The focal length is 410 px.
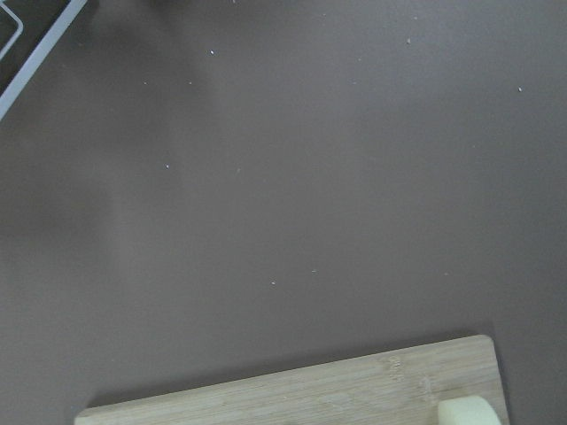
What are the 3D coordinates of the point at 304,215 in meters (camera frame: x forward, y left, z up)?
(0.354, -0.018, -0.001)

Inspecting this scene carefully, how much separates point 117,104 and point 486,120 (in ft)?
1.08

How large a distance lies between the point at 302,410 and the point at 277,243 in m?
0.13

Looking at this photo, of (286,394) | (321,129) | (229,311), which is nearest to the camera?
(286,394)

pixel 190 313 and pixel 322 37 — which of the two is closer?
pixel 190 313

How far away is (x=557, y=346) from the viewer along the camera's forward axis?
353 millimetres

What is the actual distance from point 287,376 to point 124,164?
0.720 ft

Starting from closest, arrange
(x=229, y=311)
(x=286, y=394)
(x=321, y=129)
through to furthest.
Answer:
(x=286, y=394) → (x=229, y=311) → (x=321, y=129)

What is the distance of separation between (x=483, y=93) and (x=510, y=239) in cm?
13.6

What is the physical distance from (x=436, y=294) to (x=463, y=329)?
0.122ft

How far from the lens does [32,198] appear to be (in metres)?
0.34

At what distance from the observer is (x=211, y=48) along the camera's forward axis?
0.37 meters

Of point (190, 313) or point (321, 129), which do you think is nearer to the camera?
point (190, 313)

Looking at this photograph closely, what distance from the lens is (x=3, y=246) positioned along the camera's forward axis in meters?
0.33

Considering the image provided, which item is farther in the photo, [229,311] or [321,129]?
[321,129]

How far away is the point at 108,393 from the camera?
1.059ft

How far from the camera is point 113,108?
13.97 inches

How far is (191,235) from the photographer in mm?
345

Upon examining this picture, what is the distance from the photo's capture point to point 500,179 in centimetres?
37.1

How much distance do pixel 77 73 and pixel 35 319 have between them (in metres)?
0.21

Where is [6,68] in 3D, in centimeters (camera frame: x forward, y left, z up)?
(34.6, 23.4, 12.4)

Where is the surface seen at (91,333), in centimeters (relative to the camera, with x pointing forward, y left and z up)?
(32.8, 15.3, -9.5)

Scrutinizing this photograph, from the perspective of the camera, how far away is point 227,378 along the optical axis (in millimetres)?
330
